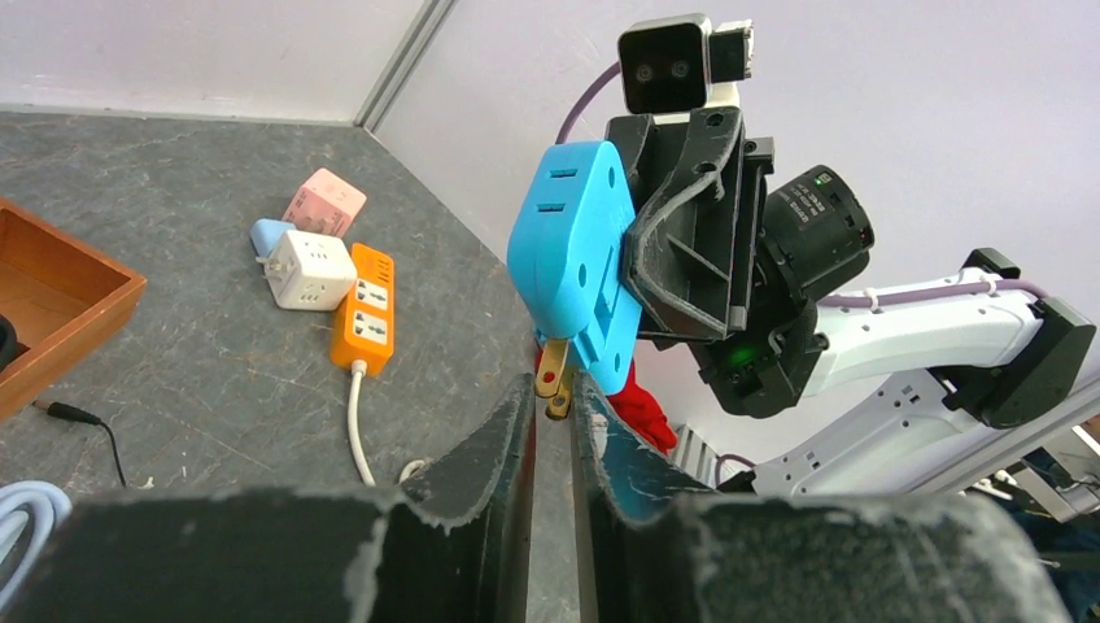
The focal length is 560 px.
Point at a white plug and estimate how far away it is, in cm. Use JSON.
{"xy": [310, 273], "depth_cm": 50.0}
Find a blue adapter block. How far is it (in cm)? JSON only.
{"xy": [575, 219], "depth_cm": 13.4}
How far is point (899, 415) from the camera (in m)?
0.512
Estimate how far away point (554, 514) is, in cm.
56.8
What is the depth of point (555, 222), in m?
0.135
